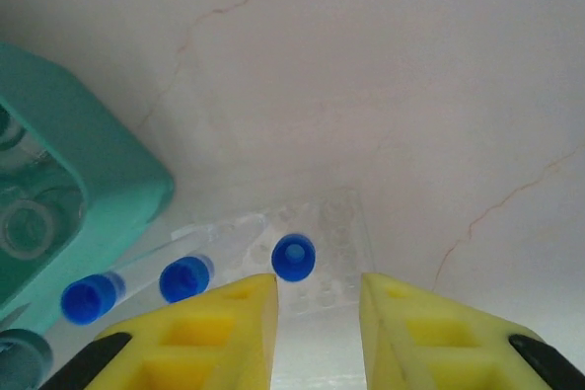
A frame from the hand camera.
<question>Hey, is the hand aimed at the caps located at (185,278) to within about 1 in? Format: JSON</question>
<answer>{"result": false}</answer>
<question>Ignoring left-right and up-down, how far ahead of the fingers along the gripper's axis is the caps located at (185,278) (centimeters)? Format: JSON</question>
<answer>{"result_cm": 3.2}</answer>
